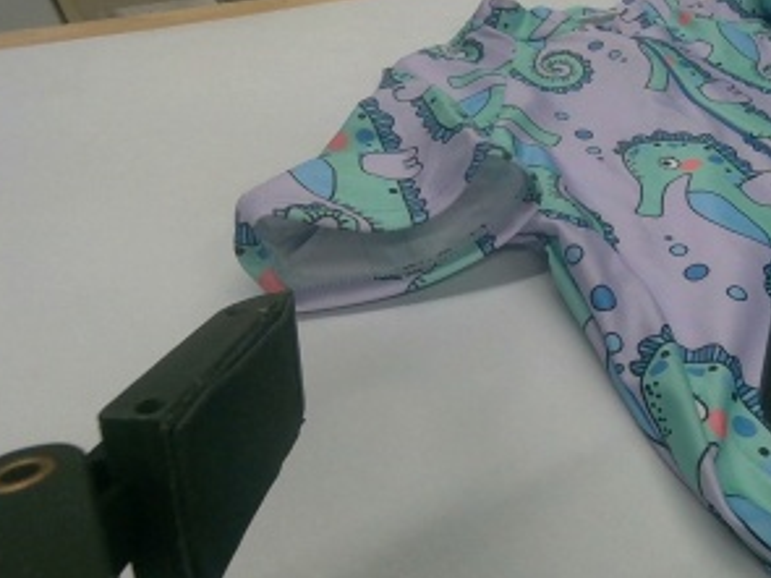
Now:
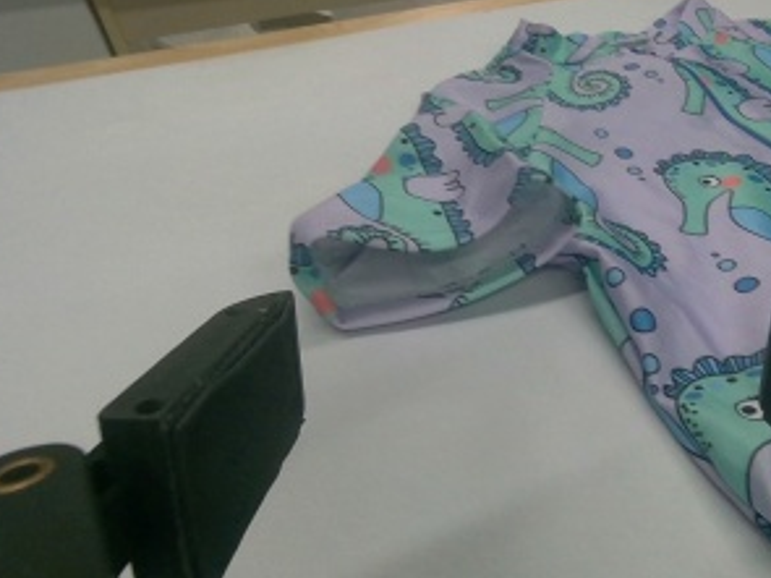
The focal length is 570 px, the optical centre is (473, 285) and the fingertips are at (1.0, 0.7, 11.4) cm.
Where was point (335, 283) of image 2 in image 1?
[287, 264]
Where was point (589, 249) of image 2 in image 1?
[550, 226]
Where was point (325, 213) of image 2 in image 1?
[273, 191]
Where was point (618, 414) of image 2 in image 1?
[581, 398]
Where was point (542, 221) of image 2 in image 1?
[502, 200]
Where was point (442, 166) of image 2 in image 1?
[401, 142]
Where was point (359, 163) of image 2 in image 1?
[314, 139]
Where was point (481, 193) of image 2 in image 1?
[438, 170]
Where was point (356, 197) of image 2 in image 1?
[308, 174]
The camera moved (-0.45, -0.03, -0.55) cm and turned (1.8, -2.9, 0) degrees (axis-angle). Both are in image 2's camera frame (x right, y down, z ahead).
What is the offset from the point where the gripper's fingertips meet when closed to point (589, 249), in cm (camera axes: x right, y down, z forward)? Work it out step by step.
In image 1: (550, 226)
Lens distortion: small, but the parallax is too slight for a reliable depth
Depth by eye ≈ 20.1 cm
Right of the camera = (x − centre x) × depth / focal length = (589 − 473) × 20.1 / 570 = 4.1 cm
Down from the camera = (y − centre y) × depth / focal length = (249 − 285) × 20.1 / 570 = -1.3 cm
From the fingertips = (right, down, depth) − fingertips = (4.1, -1.3, 20.1) − (1.0, 0.7, 11.4) = (3.1, -2.0, 8.7) cm
Would the fingertips close on that exact spot? no
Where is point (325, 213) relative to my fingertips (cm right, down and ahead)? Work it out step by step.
In image 1: (273, 191)
Lens distortion: small
Corrected for the turn = (273, 191) rotated by (-1.8, 2.9, 0) degrees = (306, 211)
Parallax in x = 306 − 325 = -19 px
Pixels from centre = 306 − 473 = -167 px
Depth = (focal length × move right − pixels from centre × move ahead) / parallax = (570 × (-0.45) − (-167) × (-0.55)) / (-19) = (-256.5 − 91.85) / (-19) = -348.35 / (-19) = 18.3 cm
Right of the camera = (x − centre x) × depth / focal length = (325 − 473) × 18.3 / 570 = -4.8 cm
Down from the camera = (y − centre y) × depth / focal length = (213 − 285) × 18.3 / 570 = -2.3 cm
From the fingertips = (right, down, depth) − fingertips = (-4.8, -2.3, 18.3) − (1.0, 0.7, 11.4) = (-5.8, -3.0, 6.9) cm
Would the fingertips close on that exact spot? no
